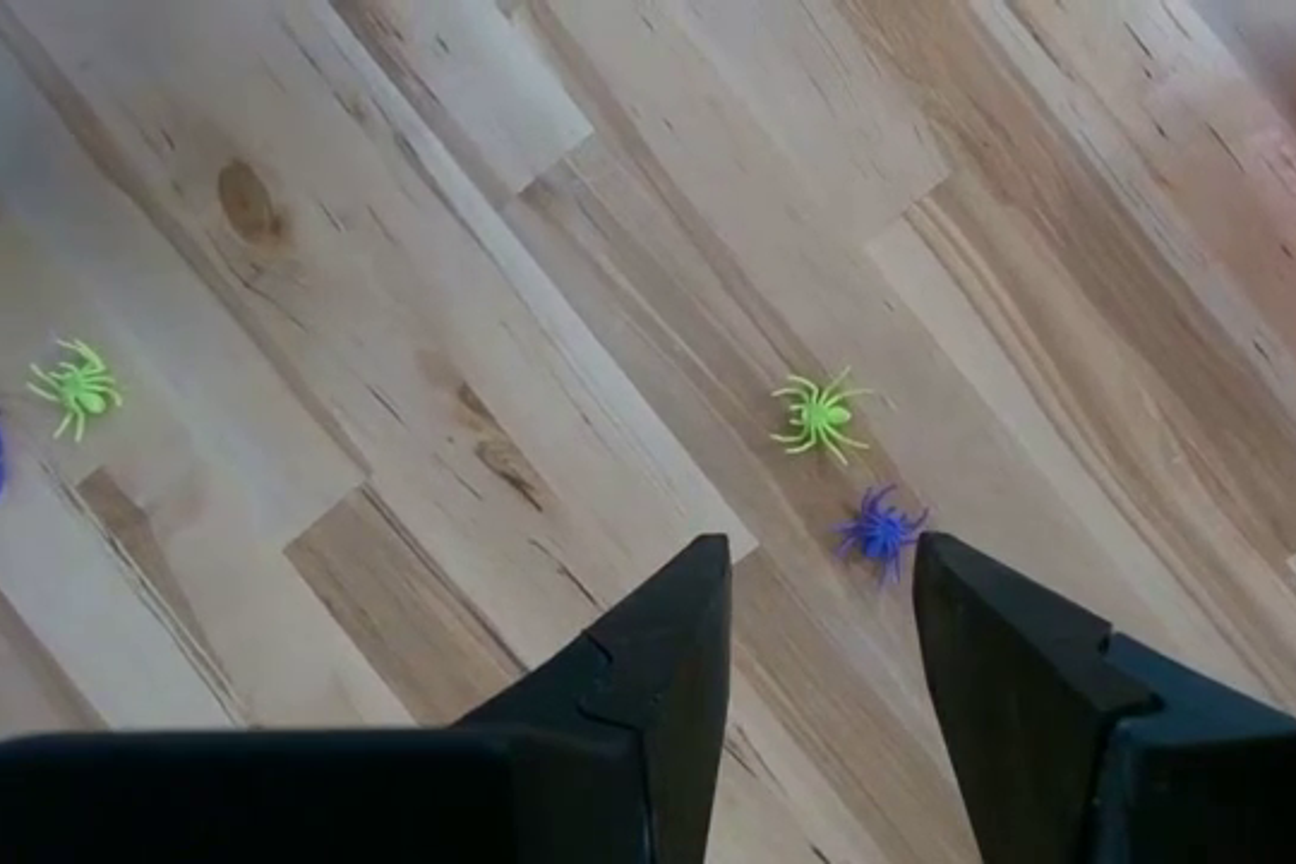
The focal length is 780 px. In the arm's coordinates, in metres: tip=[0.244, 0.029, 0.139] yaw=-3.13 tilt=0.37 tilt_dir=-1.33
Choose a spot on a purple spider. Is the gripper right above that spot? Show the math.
Purple spider: pixel (882, 529)
Spot straight below the gripper: (831, 489)
Error right in the image ≈ 0.017 m
Error up in the image ≈ -0.012 m
Image right, in the arm's axes = (cos(yaw), sin(yaw)) = (cos(-3.13), sin(-3.13)) = (-1.000, -0.012)
Image up, in the arm's axes = (-sin(yaw), cos(yaw)) = (0.012, -1.000)
Move = error right * image right + error up * image up = 0.017 * (-1.000, -0.012) + (-0.012) * (0.012, -1.000) = (-0.017, 0.012) m
Goal = tip + move = (0.244, 0.029) + (-0.017, 0.012) = (0.227, 0.041) m
Distance to move = sqrt((-0.017)^2 + 0.012^2) = 0.021 m
Lined up (within 0.02 m)? 0.021 >= 0.02, so no
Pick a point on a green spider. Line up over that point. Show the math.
Green spider: pixel (78, 385)
Spot straight below the gripper: (831, 489)
Error right in the image ≈ -0.264 m
Error up in the image ≈ 0.035 m
Image right, in the arm's axes = (cos(yaw), sin(yaw)) = (cos(-3.13), sin(-3.13)) = (-1.000, -0.012)
Image up, in the arm's axes = (-sin(yaw), cos(yaw)) = (0.012, -1.000)
Move = error right * image right + error up * image up = -0.264 * (-1.000, -0.012) + 0.035 * (0.012, -1.000) = (0.264, -0.032) m
Goal = tip + move = (0.244, 0.029) + (0.264, -0.032) = (0.508, -0.003) m
Distance to move = sqrt(0.264^2 + (-0.032)^2) = 0.266 m
Lined up to begin with (within 0.02 m)? 0.266 >= 0.02, so no
